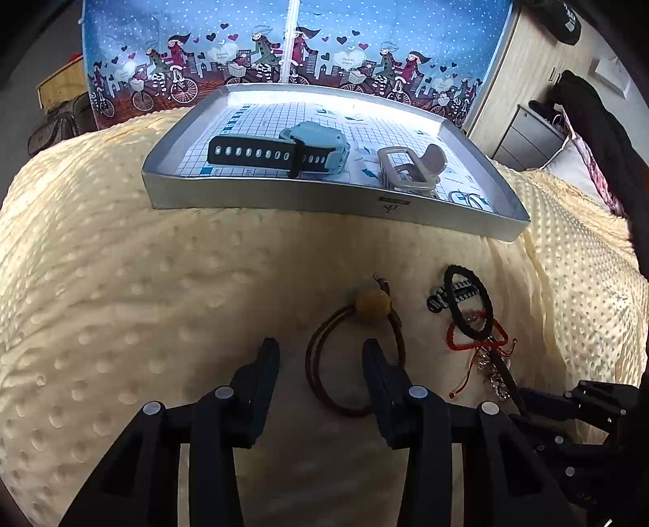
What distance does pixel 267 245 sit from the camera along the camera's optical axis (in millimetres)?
151

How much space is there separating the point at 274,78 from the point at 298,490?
2.892 ft

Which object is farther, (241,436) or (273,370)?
(273,370)

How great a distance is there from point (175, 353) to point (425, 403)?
10.6 centimetres

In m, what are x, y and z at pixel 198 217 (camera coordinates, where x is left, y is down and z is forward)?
(0.083, -0.044, 0.152)

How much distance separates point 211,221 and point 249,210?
0.028m

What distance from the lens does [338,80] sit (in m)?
0.597

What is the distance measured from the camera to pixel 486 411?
61mm

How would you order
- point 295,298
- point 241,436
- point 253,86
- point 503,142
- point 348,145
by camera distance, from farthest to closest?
point 503,142
point 253,86
point 348,145
point 295,298
point 241,436

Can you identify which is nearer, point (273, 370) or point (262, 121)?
point (273, 370)

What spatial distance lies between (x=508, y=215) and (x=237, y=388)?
0.289m

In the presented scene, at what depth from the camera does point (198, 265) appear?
0.131m

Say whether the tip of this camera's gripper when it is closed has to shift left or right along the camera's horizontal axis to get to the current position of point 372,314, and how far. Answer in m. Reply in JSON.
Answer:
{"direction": "right", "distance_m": 0.027}

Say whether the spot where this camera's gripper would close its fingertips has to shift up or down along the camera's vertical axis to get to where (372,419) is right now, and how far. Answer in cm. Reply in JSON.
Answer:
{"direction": "down", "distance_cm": 3.1}

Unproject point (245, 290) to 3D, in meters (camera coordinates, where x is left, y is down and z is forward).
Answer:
(0.040, 0.004, 0.130)

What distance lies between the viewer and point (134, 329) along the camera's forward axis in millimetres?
97

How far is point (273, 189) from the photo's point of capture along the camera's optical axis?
14.9 cm

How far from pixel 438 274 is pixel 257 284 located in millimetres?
122

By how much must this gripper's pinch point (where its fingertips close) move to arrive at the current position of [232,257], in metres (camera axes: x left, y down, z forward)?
(0.051, -0.049, 0.010)

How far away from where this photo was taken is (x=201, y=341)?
107 millimetres

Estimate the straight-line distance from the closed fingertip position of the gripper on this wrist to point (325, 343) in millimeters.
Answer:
9

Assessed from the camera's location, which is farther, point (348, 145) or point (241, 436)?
point (348, 145)

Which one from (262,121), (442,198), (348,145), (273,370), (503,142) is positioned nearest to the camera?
(273,370)

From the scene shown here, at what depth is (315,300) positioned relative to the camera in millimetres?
136

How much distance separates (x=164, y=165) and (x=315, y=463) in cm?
23.2

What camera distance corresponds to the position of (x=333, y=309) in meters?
0.135

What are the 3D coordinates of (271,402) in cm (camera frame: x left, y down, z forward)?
(2.2, 5.3, 10.1)
